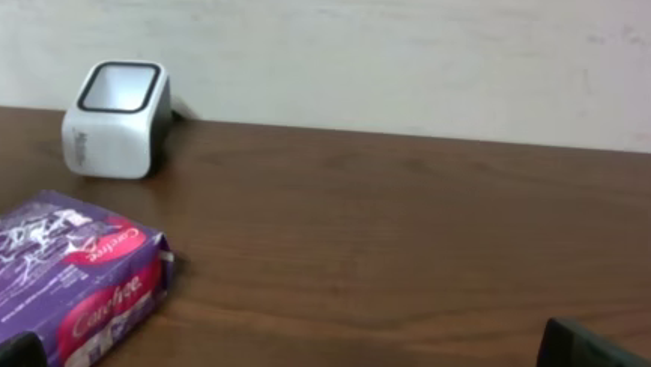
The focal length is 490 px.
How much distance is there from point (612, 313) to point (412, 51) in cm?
33.3

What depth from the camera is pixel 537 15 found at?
0.54 meters

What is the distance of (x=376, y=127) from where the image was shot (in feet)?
2.00

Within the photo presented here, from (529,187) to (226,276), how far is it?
0.33 m

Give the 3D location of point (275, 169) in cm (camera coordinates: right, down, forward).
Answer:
(-5.3, -1.5, 51.0)

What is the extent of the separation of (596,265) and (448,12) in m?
0.30

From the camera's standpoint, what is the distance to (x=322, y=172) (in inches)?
20.24

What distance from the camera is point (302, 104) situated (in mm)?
600

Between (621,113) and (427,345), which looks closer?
(427,345)

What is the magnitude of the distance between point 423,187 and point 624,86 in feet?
0.90

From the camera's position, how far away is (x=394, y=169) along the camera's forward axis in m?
0.53

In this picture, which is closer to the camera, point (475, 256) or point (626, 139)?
point (475, 256)

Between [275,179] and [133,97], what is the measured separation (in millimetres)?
165

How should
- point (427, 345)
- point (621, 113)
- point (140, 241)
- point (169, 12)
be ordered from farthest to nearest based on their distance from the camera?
point (621, 113)
point (169, 12)
point (427, 345)
point (140, 241)

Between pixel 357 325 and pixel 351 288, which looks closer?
pixel 357 325

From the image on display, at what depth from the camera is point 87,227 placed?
301 mm

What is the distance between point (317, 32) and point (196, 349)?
38.5 cm

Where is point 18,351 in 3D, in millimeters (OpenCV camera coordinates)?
(-53, 29, 79)

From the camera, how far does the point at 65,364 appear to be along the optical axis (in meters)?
0.25

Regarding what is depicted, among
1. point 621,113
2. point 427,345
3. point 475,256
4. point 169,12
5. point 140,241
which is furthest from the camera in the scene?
point 621,113

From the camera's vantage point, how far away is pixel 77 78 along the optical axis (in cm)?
59.4

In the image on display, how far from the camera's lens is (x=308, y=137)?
585 millimetres

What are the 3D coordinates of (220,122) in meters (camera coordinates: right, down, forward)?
(-0.134, -0.077, 0.610)
